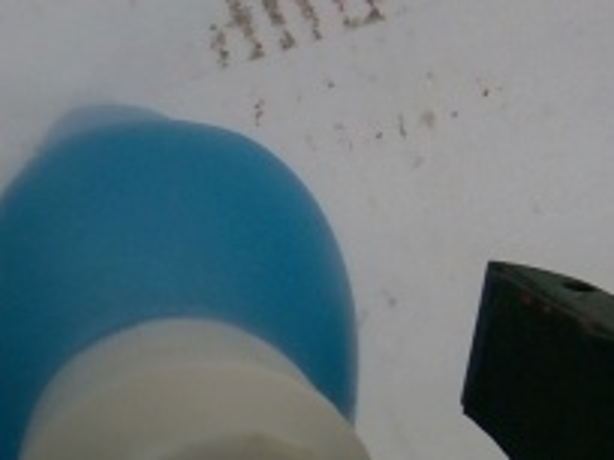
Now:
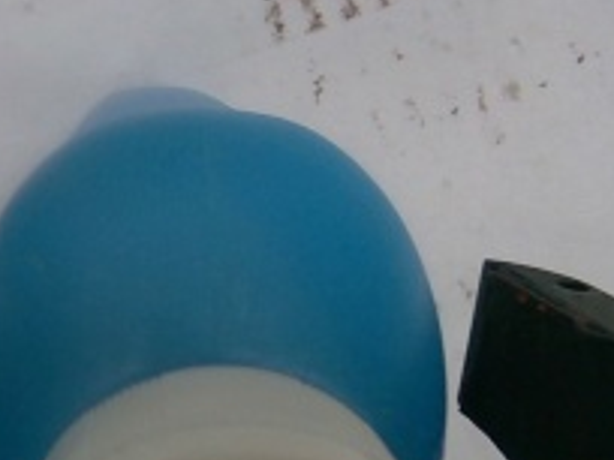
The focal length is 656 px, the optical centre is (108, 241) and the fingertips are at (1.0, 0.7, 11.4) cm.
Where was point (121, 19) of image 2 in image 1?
[79, 42]
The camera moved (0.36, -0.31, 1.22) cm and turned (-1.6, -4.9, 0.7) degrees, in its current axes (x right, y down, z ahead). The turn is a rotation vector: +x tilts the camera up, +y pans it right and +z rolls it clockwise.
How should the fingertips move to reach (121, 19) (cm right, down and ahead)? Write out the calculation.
Same point in image 1: (79, 42)
Lens distortion: small, but the point shifts too little to triangulate reliably
Depth by eye ≈ 19.0 cm
Right of the camera = (x − centre x) × depth ÷ focal length = (121 − 108) × 19.0 ÷ 656 = 0.4 cm
Down from the camera = (y − centre y) × depth ÷ focal length = (19 − 241) × 19.0 ÷ 656 = -6.4 cm
Offset = (right, down, depth) − fingertips = (0.4, -6.4, 19.0) − (1.0, 0.7, 11.4) = (-0.6, -7.1, 7.6) cm
Would the fingertips close on that exact spot? no
